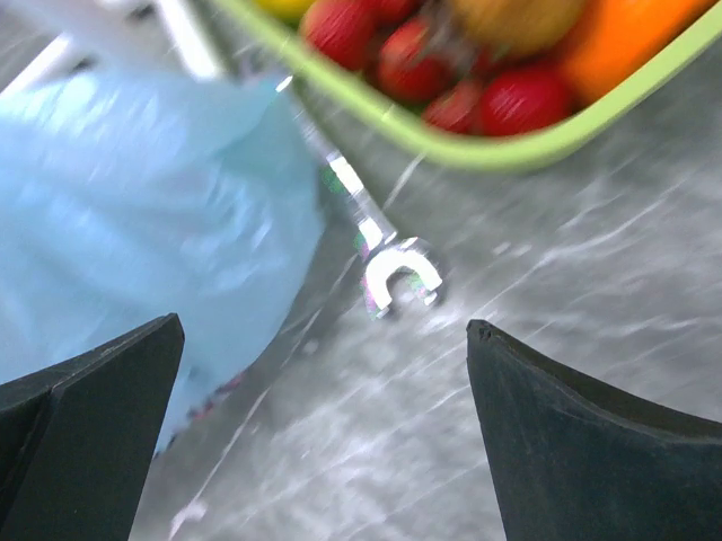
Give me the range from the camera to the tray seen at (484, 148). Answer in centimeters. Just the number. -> 19.1
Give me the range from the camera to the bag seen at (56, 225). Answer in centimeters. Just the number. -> 19.3
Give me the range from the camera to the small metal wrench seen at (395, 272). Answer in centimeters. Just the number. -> 27.8
